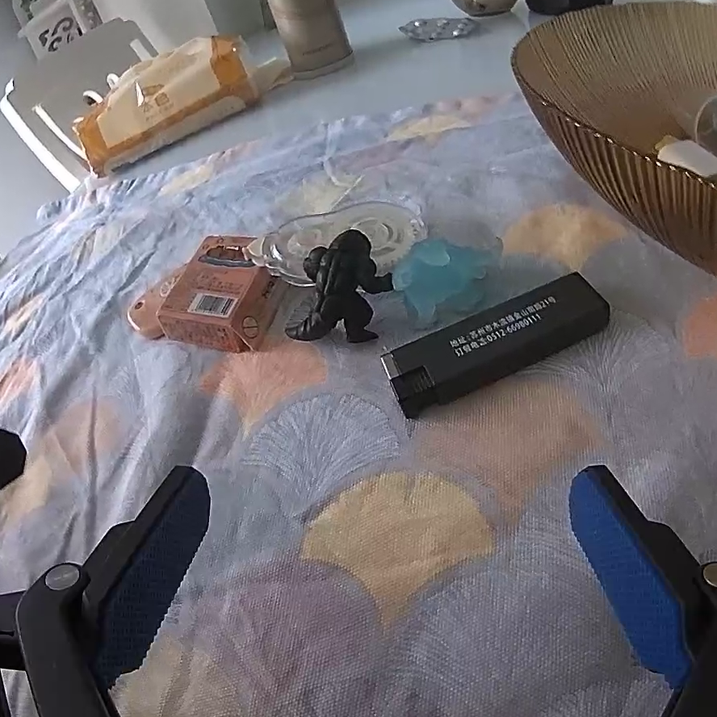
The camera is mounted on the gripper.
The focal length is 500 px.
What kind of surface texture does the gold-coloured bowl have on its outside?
Fine vertical ridges
How far is the blue translucent toy at (x=446, y=277) from me, looking through this camera?
17.2cm.
how far the orange box at (x=220, y=309) from the black lighter at (x=496, y=341)
11.4cm.
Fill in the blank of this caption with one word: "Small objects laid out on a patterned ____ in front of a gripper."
Tablecloth
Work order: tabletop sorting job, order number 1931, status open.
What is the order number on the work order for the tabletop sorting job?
The order number is 1931.
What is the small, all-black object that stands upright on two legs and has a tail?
It is a small black toy figure of a creature.
Edge to edge, how wide is the black lighter at (x=496, y=341)?
2.5cm.
